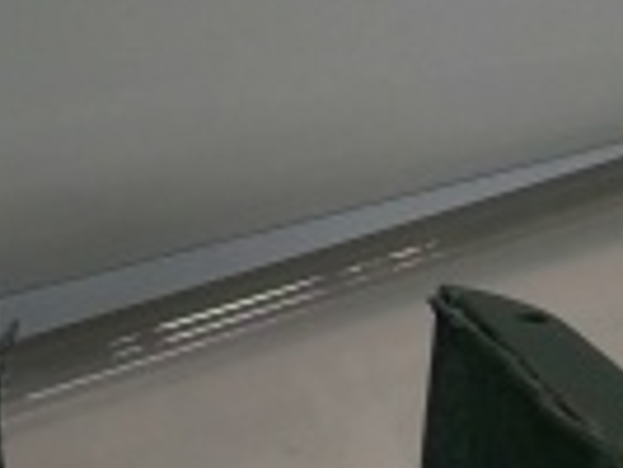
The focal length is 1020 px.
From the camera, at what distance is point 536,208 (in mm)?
220

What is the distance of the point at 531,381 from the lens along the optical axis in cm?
8.6

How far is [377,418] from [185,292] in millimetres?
41

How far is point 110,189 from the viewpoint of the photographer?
0.17m

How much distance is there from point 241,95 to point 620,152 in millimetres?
105

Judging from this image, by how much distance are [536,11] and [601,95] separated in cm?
3.8

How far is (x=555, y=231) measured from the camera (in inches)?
8.59

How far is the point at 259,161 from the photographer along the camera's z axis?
0.597ft

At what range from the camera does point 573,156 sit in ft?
0.76

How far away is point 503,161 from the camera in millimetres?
221

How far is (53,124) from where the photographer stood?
5.94 inches

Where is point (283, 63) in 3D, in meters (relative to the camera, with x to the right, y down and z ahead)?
(-0.005, -0.027, 0.165)

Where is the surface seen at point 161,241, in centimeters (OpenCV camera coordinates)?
(-2.8, 0.1, 18.6)

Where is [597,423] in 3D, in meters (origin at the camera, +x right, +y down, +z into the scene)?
(0.020, 0.014, 0.079)

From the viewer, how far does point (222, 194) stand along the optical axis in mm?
184
